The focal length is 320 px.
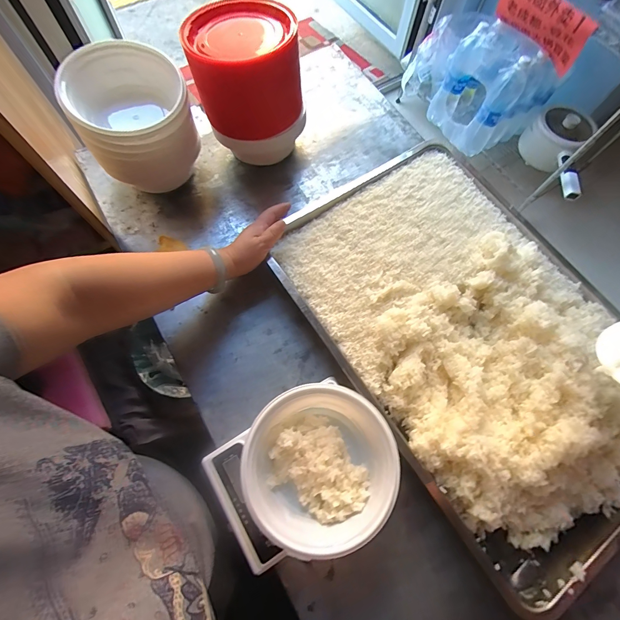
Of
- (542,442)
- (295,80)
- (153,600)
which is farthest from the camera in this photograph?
(295,80)

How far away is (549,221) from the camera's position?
1.264 meters

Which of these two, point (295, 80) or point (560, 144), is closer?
point (295, 80)

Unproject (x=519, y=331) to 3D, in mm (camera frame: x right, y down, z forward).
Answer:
(293, 30, 455)

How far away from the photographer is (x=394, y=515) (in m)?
0.422

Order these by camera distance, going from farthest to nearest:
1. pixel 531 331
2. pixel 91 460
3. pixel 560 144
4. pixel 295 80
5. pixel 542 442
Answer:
pixel 560 144 > pixel 295 80 > pixel 531 331 > pixel 542 442 > pixel 91 460

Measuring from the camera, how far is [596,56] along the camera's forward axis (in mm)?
1060

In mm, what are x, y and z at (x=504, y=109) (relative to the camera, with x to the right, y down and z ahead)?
(620, -637, 1033)

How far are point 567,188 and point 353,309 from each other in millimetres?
1044

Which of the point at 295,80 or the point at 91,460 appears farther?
the point at 295,80

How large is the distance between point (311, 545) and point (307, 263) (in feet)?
1.178

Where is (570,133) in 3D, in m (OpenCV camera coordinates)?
(0.921, -0.623, 1.146)

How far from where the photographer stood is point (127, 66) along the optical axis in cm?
48.8

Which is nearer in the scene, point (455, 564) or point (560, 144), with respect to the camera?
point (455, 564)

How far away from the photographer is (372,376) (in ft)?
1.484

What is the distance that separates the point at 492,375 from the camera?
45.8cm

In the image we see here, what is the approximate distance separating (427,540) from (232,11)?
786mm

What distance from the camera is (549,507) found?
0.400 metres

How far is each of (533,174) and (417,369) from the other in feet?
3.895

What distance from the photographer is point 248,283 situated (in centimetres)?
53.2

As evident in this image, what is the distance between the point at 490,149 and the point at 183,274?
128.0 centimetres

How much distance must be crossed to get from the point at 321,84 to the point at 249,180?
29.1cm

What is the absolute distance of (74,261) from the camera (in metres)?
0.325
